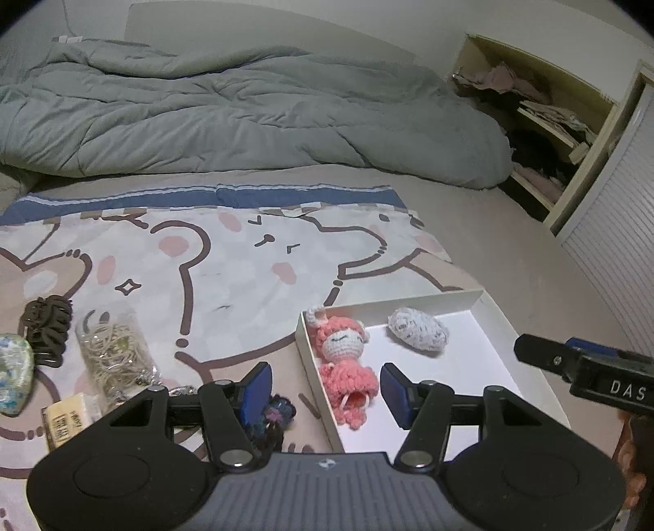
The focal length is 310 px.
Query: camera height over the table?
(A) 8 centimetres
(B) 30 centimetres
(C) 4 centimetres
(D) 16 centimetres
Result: B
